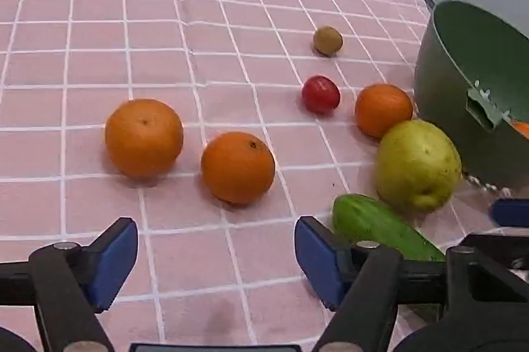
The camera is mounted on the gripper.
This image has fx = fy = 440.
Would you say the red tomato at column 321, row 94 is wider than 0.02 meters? Yes.
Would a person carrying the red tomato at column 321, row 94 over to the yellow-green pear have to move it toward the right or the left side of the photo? right
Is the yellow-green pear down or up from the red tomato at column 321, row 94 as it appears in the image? down
